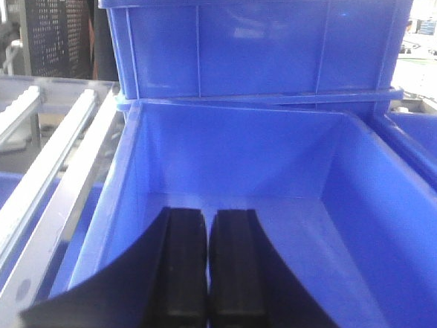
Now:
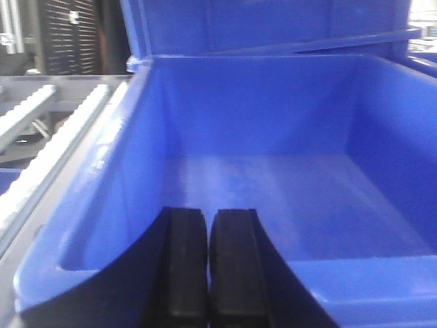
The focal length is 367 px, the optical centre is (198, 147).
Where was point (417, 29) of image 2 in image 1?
[399, 88]
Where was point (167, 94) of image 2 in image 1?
[153, 136]
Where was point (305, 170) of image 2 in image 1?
[280, 218]
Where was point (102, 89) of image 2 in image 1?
[89, 96]
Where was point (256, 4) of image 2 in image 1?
[247, 55]
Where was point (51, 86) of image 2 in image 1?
[37, 88]
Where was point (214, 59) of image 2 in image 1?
[201, 109]
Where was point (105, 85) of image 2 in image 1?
[92, 91]
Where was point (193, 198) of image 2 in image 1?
hidden
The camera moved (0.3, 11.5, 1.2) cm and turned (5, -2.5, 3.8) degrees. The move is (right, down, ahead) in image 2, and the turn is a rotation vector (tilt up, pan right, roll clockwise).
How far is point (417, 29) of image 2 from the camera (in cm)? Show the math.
In image 1: (399, 88)
Lens distortion: small
Corrected for the turn = (399, 88) rotated by (-5, 2.5, -3.8) degrees = (414, 106)
Parallax in y = 106 - 29 = 77 px
Pixels from centre = 106 - 147 = -41 px
Depth = (focal length * move down - pixels from centre * move ahead) / parallax = (367 * 11.5 - (-41) * 1.2) / 77 = (4220.5 - (-49.2)) / 77 = 4269.7 / 77 = 55.5 cm
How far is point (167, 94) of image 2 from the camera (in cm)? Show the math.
In image 1: (153, 136)
Lens distortion: small
Corrected for the turn = (153, 136) rotated by (-5, 2.5, -3.8) degrees = (170, 170)
Parallax in y = 170 - 94 = 76 px
Pixels from centre = 170 - 147 = 23 px
Depth = (focal length * move down - pixels from centre * move ahead) / parallax = (367 * 11.5 - 23 * 1.2) / 76 = (4220.5 - 27.6) / 76 = 4192.9 / 76 = 55.2 cm
